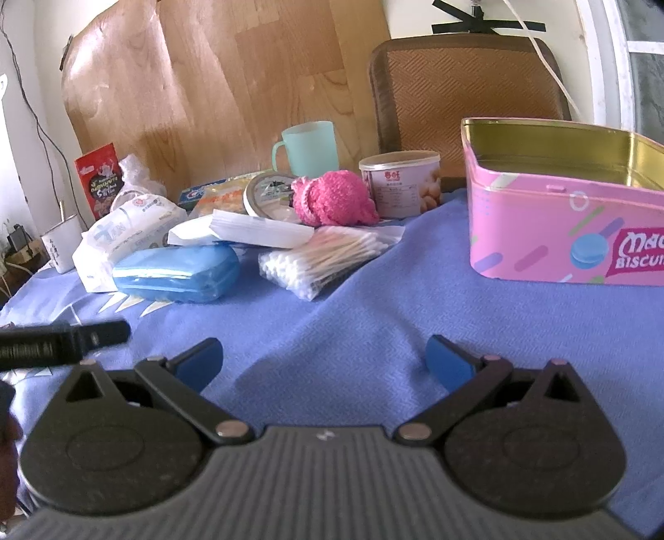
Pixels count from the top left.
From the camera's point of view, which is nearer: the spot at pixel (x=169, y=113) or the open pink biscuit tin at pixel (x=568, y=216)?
open pink biscuit tin at pixel (x=568, y=216)

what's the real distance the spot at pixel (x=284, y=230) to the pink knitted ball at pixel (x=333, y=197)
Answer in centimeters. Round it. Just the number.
6

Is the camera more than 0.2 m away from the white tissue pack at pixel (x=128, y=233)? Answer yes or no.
yes

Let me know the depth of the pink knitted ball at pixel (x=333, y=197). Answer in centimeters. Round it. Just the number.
25

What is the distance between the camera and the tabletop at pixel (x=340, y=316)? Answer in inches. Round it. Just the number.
7

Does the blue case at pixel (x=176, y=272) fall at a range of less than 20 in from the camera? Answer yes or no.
yes

